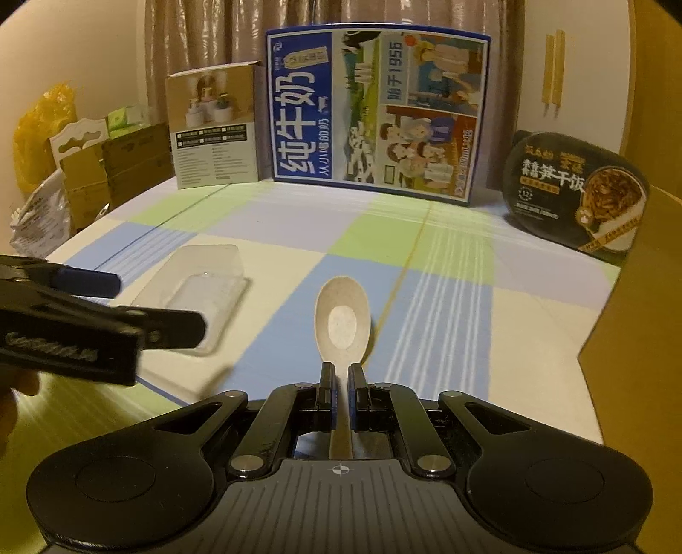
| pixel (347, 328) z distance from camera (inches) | 7 |
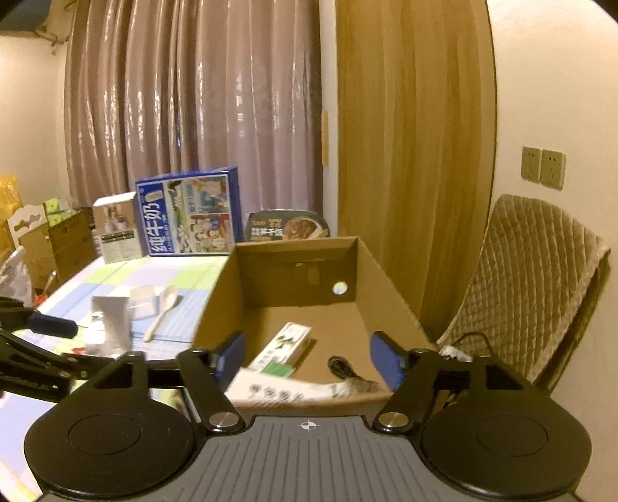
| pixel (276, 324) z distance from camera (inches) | 19 |
